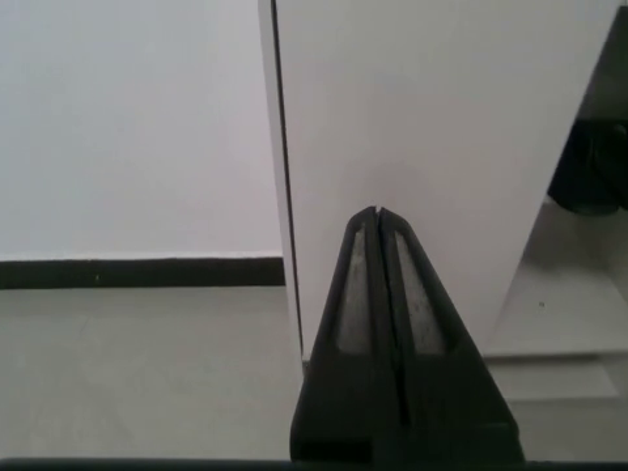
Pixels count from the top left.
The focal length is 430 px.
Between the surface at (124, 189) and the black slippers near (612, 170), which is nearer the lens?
black slippers near (612, 170)

